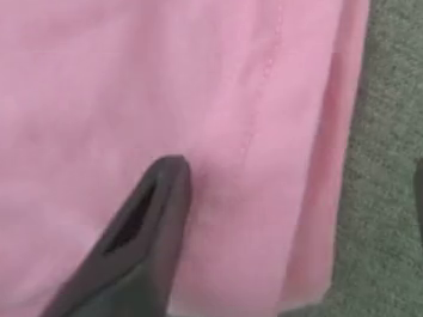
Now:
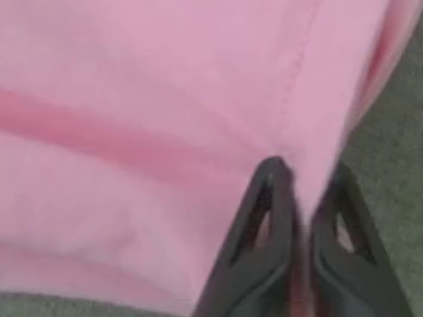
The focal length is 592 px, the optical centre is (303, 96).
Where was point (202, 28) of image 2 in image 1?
out of view
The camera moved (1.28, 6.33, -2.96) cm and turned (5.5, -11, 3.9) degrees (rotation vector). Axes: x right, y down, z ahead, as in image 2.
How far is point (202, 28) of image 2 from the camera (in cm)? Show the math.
Match in image 1: out of view, so can't triangulate
Estimated depth ≈ 12.5 cm
